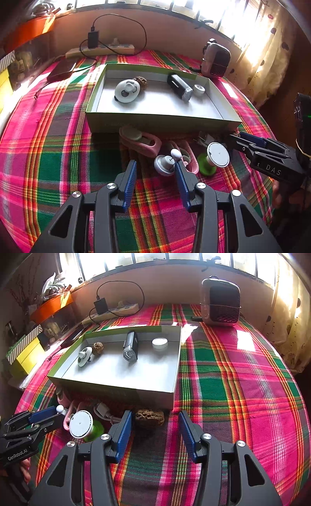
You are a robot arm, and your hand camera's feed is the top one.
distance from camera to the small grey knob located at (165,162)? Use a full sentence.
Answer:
From where the picture was taken, the small grey knob located at (165,162) is about 11.2 cm away.
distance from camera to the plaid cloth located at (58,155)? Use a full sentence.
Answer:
From where the picture was taken, the plaid cloth located at (58,155) is about 10.8 cm away.
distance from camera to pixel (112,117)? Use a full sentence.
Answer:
From where the picture was taken, pixel (112,117) is about 12.5 cm away.
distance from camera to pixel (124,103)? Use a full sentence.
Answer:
From where the picture was taken, pixel (124,103) is about 18.3 cm away.
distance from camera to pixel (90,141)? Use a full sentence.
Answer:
From where the picture was taken, pixel (90,141) is about 13.2 cm away.
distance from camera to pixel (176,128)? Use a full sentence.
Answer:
From where the picture was taken, pixel (176,128) is about 15.9 cm away.
